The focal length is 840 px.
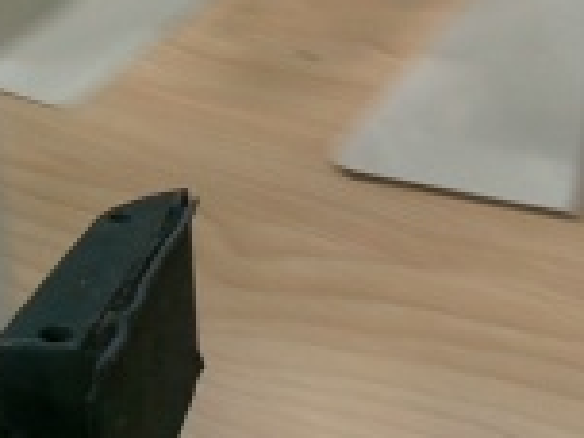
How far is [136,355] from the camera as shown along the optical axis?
0.258 feet

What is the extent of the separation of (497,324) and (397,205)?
0.06 m

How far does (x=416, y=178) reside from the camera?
0.804 feet

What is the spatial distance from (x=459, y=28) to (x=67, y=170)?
0.510 feet

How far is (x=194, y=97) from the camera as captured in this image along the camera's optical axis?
13.02 inches

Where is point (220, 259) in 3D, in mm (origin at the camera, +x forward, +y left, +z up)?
(253, 21, -12)

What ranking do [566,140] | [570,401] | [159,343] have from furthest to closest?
1. [566,140]
2. [570,401]
3. [159,343]

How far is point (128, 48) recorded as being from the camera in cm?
38.2

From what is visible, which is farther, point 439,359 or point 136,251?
point 439,359

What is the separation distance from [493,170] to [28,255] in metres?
0.16

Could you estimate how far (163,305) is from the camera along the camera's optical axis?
0.09 metres

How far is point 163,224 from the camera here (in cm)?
9.4

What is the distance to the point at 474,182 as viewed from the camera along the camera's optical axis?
9.26 inches

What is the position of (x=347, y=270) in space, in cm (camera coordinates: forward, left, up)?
(23.0, -1.6, -1.4)

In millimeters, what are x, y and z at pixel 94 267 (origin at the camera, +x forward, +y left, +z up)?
(84, 19, -5)

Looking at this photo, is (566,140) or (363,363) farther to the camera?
(566,140)

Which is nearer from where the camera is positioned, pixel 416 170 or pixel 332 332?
pixel 332 332

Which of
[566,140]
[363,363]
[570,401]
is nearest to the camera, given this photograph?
[570,401]

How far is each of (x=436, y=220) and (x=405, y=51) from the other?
9.3cm

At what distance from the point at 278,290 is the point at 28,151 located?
15.6 centimetres

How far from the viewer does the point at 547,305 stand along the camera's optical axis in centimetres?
19.8

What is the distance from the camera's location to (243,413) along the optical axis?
207mm

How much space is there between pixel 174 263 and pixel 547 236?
14.4 cm
